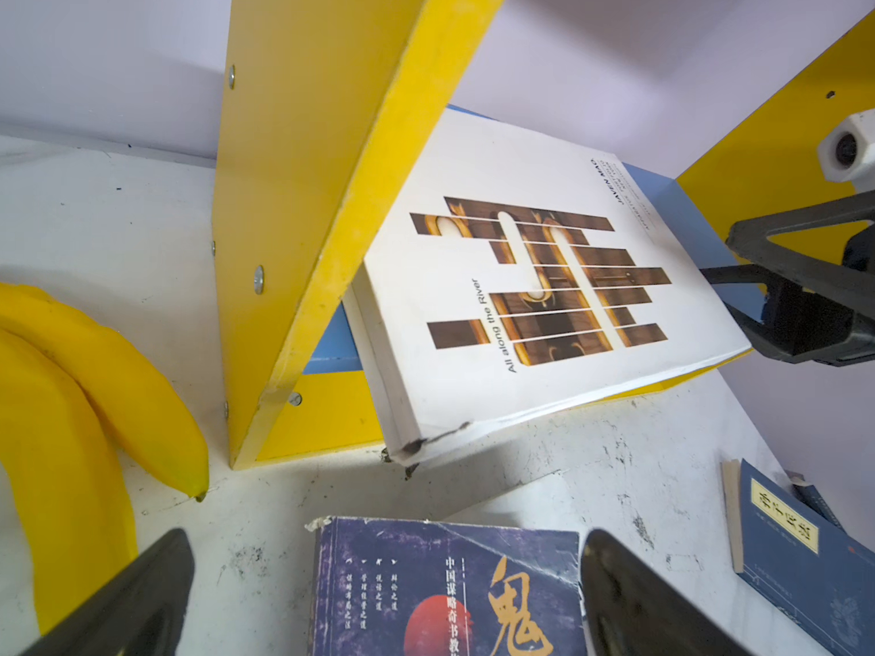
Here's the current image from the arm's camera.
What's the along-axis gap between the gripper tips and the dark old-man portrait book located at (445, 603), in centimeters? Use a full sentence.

To be level with the dark old-man portrait book located at (445, 603), the gripper must still advance 6.0 cm.

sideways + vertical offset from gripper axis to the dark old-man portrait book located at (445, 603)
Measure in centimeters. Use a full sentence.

The in-plane displacement from the gripper axis to the dark old-man portrait book located at (445, 603) amounts to 2.8 cm to the right and 12.4 cm down.

